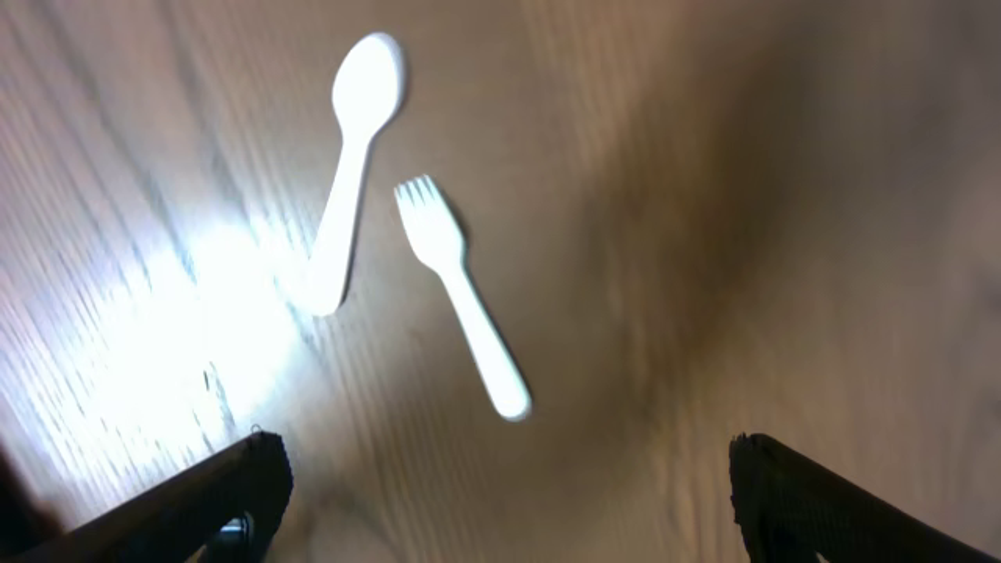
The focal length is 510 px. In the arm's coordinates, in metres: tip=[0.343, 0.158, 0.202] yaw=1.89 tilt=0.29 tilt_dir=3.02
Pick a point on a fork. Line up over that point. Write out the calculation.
Fork: pixel (432, 229)
Where the gripper would land: (459, 270)
Offset right in the picture ≈ -0.015 m
Offset up in the picture ≈ 0.025 m
Picture right, in the arm's axes = (cos(yaw), sin(yaw)) = (cos(1.89), sin(1.89)) = (-0.314, 0.949)
Picture up, in the arm's axes = (-sin(yaw), cos(yaw)) = (-0.949, -0.314)
Move = offset right · picture right + offset up · picture up = -0.015 · (-0.314, 0.949) + 0.025 · (-0.949, -0.314) = (-0.019, -0.022) m
Target = tip + move = (0.343, 0.158) + (-0.019, -0.022) = (0.324, 0.136) m
Length of the move = √((-0.019)² + (-0.022)²) = 0.029 m
Lined up already (within 0.02 m)? 0.029 ≥ 0.02, so no
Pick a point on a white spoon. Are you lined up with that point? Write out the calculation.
White spoon: pixel (369, 83)
Where the gripper would land: (459, 270)
Offset right in the picture ≈ -0.048 m
Offset up in the picture ≈ 0.104 m
Picture right, in the arm's axes = (cos(yaw), sin(yaw)) = (cos(1.89), sin(1.89)) = (-0.314, 0.949)
Picture up, in the arm's axes = (-sin(yaw), cos(yaw)) = (-0.949, -0.314)
Move = offset right · picture right + offset up · picture up = -0.048 · (-0.314, 0.949) + 0.104 · (-0.949, -0.314) = (-0.084, -0.078) m
Target = tip + move = (0.343, 0.158) + (-0.084, -0.078) = (0.259, 0.080) m
Length of the move = √((-0.084)² + (-0.078)²) = 0.115 m
Lined up (within 0.02 m)? 0.115 ≥ 0.02, so no
